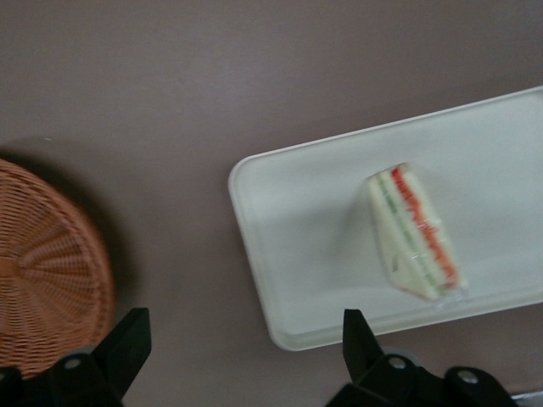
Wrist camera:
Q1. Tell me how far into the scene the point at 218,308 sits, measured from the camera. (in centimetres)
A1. 43.1 centimetres.

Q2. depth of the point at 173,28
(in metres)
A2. 0.338 metres.

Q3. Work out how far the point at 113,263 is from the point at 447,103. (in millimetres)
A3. 435 millimetres.

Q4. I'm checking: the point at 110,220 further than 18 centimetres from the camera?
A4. Yes.

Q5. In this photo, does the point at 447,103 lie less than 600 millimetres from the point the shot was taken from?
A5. Yes.

